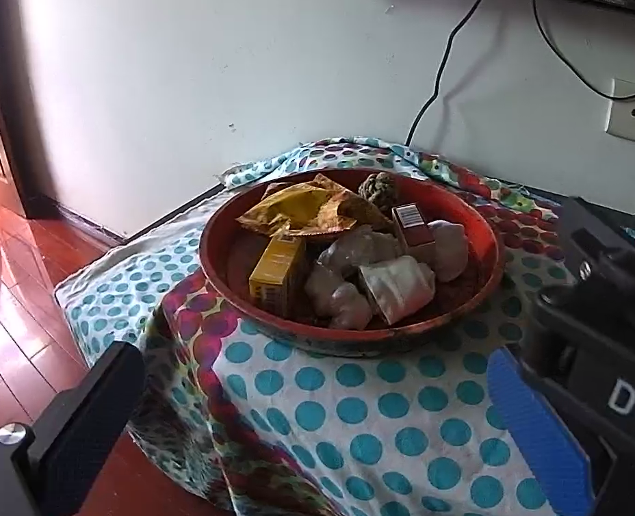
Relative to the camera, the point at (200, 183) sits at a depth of 1069mm.
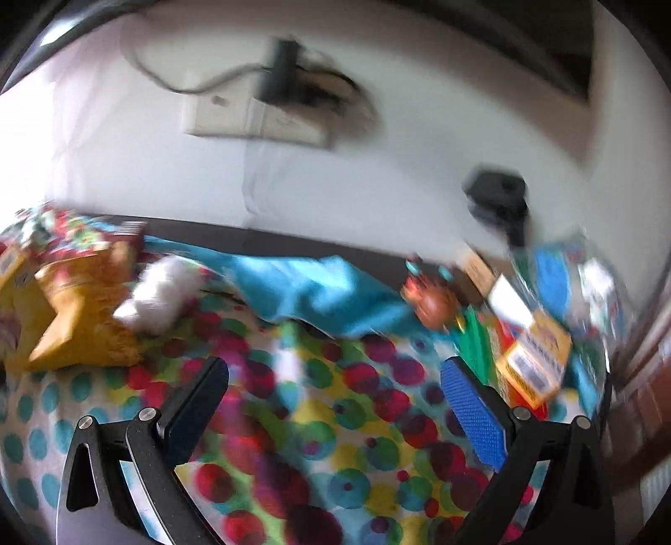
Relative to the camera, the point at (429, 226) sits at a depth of 332mm.
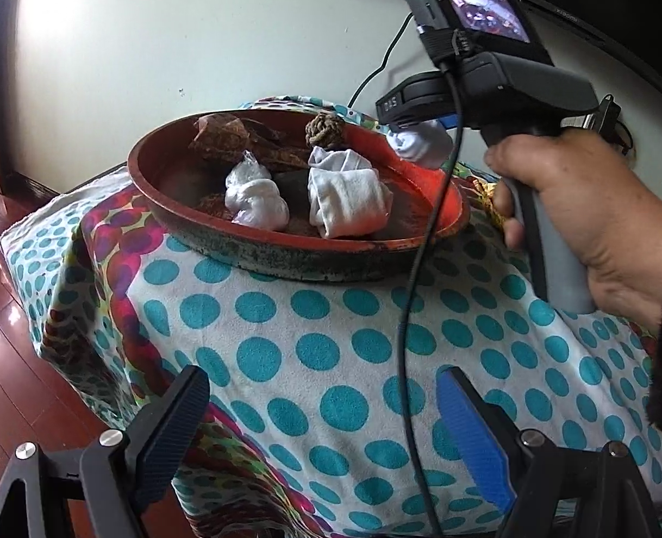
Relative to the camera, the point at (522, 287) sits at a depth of 256mm.
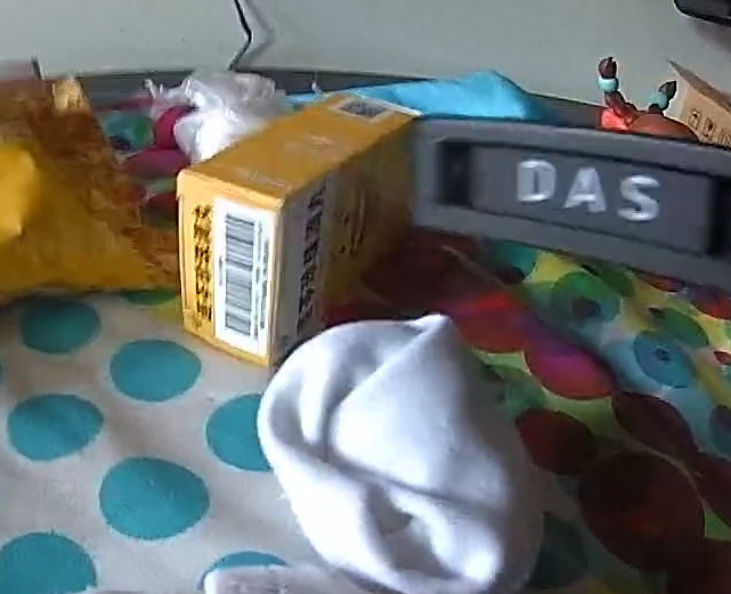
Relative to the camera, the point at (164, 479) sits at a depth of 151mm.
